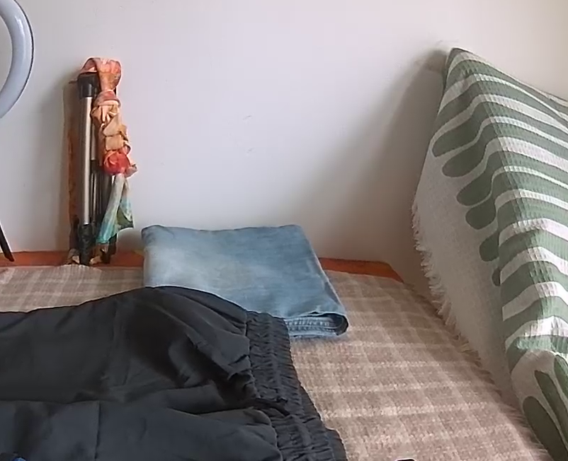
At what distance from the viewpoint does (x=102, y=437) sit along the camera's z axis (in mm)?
275

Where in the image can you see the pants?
[58,436]

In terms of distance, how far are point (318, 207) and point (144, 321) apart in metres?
0.39

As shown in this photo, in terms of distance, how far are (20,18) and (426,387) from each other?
0.70 m

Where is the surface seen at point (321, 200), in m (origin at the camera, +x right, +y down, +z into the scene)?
(0.065, -0.052, 0.746)

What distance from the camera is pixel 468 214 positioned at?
2.008 feet

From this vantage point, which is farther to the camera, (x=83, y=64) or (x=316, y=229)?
(x=316, y=229)

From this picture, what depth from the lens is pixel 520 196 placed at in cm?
54.7

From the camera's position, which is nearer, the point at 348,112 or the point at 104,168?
the point at 104,168

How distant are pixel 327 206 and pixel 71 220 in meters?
0.42

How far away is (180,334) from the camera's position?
41.6 cm

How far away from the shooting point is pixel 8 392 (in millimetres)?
330

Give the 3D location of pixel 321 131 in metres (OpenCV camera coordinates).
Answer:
(0.065, -0.163, 0.707)

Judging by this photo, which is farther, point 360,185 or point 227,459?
point 360,185

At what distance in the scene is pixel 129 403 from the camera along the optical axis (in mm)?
305

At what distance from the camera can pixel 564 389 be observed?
413 millimetres

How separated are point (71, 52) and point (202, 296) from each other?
44.3 centimetres

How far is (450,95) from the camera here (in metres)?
0.67
